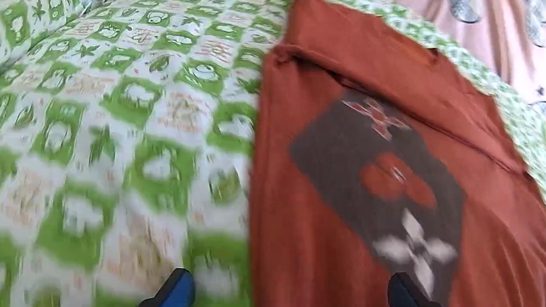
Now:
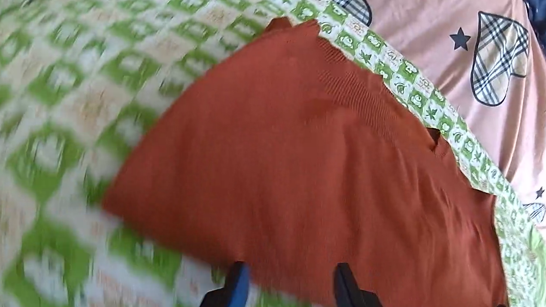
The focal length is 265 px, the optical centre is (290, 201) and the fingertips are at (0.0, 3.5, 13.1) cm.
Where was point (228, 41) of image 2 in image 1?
[273, 10]
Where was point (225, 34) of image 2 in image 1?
[267, 6]
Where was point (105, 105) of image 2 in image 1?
[226, 48]
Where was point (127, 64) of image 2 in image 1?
[222, 29]
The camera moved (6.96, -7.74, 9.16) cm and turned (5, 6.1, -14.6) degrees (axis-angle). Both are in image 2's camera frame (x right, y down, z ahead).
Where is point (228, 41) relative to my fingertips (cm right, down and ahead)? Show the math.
Same point in image 1: (273, 10)
Lens distortion: too large to triangulate
Depth ≈ 22.9 cm
Right of the camera ≈ -6.3 cm
Down from the camera ≈ -16.1 cm
From the fingertips = (right, down, depth) - fingertips = (-6.3, -16.1, 22.9) - (0.0, 3.5, 13.1) = (-6.3, -19.6, 9.8) cm
Between the fingers? no
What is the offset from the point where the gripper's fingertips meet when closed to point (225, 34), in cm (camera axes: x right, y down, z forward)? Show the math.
Same point in image 1: (267, 6)
Lens distortion: too large to triangulate
Depth ≈ 23.1 cm
Right of the camera ≈ -6.8 cm
Down from the camera ≈ -17.4 cm
From the fingertips = (right, down, depth) - fingertips = (-6.8, -17.4, 23.1) - (0.0, 3.5, 13.1) = (-6.8, -20.9, 10.0) cm
Between the fingers? no
